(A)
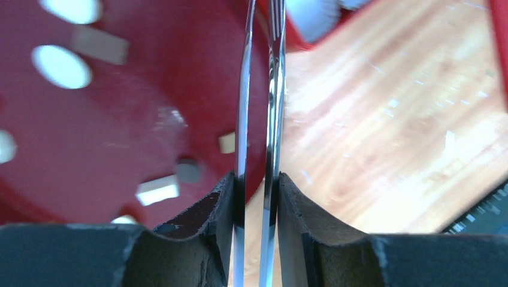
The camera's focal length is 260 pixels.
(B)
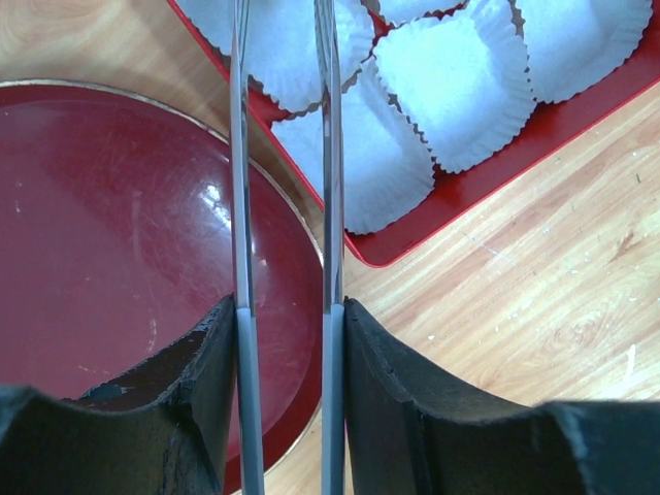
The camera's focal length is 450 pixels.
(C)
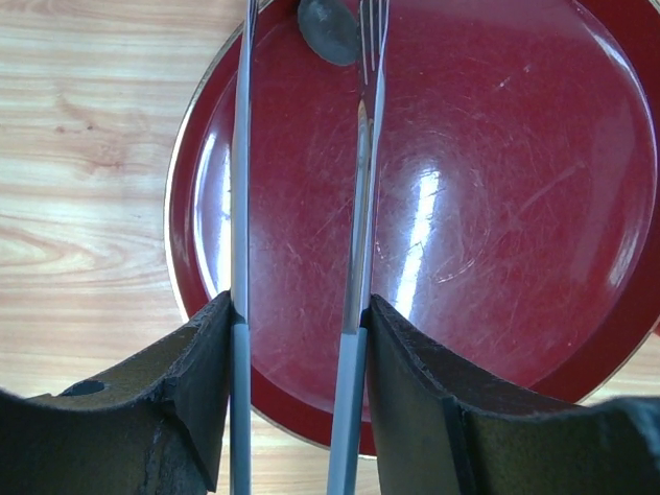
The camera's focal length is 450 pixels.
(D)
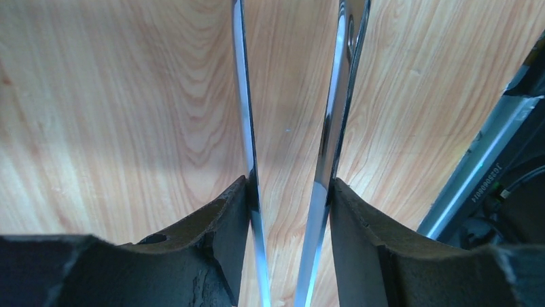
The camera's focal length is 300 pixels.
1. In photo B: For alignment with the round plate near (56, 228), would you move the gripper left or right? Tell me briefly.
Left for the round plate near (56, 228).
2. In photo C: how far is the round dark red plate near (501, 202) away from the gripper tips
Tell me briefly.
It measures 17.4 cm.
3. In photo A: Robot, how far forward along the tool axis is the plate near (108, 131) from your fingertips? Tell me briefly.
Approx. 8.4 cm.
